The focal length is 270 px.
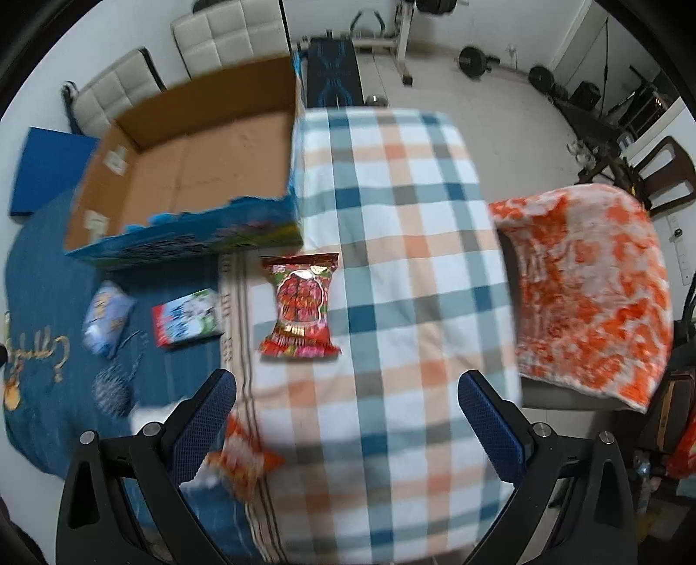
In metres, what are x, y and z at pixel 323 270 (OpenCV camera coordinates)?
(-0.025, -0.027, 0.292)

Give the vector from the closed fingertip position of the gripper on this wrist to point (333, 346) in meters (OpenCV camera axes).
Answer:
(-0.015, 0.018, 0.150)

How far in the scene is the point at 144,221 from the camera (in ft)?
1.02

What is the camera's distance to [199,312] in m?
0.27

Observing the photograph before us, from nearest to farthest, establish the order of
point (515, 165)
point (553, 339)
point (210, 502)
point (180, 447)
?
point (180, 447) < point (210, 502) < point (553, 339) < point (515, 165)

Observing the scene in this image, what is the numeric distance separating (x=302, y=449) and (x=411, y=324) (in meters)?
0.19

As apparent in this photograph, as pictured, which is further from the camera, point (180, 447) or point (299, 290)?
point (299, 290)

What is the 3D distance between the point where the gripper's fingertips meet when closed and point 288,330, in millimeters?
151

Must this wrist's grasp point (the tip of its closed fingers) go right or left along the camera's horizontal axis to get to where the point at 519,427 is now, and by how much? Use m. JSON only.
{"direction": "right", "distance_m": 0.056}

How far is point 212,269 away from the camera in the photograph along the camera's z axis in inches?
11.75

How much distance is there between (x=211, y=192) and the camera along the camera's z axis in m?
0.32

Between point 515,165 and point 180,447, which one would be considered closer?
point 180,447

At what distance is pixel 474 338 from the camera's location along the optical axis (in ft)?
0.91

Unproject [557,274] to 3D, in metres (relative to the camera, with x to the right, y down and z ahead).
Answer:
(0.376, -0.037, 0.368)

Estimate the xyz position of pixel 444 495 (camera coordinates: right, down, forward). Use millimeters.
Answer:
(120, 247, 244)

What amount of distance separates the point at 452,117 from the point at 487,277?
56.85 inches

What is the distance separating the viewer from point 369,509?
0.24 metres

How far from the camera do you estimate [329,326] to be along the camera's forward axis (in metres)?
0.28

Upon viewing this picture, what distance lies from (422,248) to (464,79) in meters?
1.98

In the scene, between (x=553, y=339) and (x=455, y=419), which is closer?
(x=455, y=419)

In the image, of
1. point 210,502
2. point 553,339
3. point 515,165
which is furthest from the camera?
point 515,165

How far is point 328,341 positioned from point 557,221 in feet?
1.40

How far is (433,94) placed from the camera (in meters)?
1.26

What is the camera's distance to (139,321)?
285 mm

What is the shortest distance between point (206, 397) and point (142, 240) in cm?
23.4

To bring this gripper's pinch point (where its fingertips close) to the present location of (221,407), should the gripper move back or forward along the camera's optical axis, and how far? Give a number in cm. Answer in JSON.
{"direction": "back", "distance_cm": 3.2}

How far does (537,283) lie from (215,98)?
639 mm
